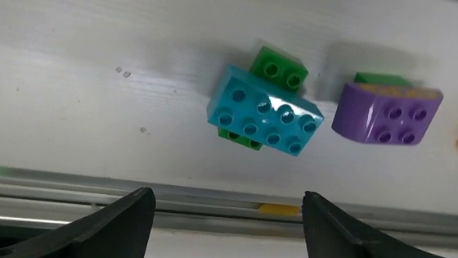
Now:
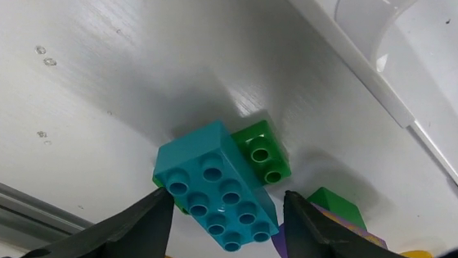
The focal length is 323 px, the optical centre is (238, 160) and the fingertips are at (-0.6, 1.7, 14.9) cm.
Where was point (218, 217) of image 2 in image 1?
[271, 129]
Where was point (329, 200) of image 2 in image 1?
[368, 80]
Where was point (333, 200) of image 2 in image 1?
[372, 79]
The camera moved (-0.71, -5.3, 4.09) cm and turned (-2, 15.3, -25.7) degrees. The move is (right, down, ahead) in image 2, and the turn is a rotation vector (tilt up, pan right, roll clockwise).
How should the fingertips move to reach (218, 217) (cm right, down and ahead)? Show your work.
Match in image 1: (271, 129)
Lens distortion: small
Corrected for the turn = (271, 129) rotated by (2, -15.3, 25.7) degrees = (200, 116)
Parallax in y = 116 - 217 = -101 px
Pixels from centre = 116 - 160 = -44 px
Depth = (focal length * move down - pixels from centre * move ahead) / parallax = (323 * (-5.3) - (-44) * 4.09) / (-101) = (-1711.9 - (-179.96)) / (-101) = -1531.94 / (-101) = 15.2 cm
Right of the camera = (x - centre x) * depth / focal length = (218 - 238) * 15.2 / 323 = -0.9 cm
Down from the camera = (y - centre y) * depth / focal length = (217 - 160) * 15.2 / 323 = 2.7 cm
From the fingertips = (right, down, depth) - fingertips = (-0.9, 2.7, 15.2) - (-0.6, 1.7, 14.9) = (-0.3, 1.0, 0.3) cm
If I closed now, would that point be between the fingertips? yes
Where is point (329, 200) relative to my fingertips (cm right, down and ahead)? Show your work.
Match in image 1: (368, 80)
Lens distortion: small
Corrected for the turn = (368, 80) rotated by (2, -15.3, 25.7) degrees = (301, 117)
Parallax in y = 117 - 200 = -83 px
Pixels from centre = 117 - 160 = -43 px
Depth = (focal length * move down - pixels from centre * move ahead) / parallax = (323 * (-5.3) - (-43) * 4.09) / (-83) = (-1711.9 - (-175.87)) / (-83) = -1536.03 / (-83) = 18.5 cm
Right of the camera = (x - centre x) * depth / focal length = (329 - 238) * 18.5 / 323 = 5.2 cm
Down from the camera = (y - centre y) * depth / focal length = (200 - 160) * 18.5 / 323 = 2.3 cm
From the fingertips = (right, down, depth) - fingertips = (5.2, 2.3, 18.5) - (-0.6, 1.7, 14.9) = (5.8, 0.6, 3.6) cm
If I closed now, would that point be between the fingertips? no
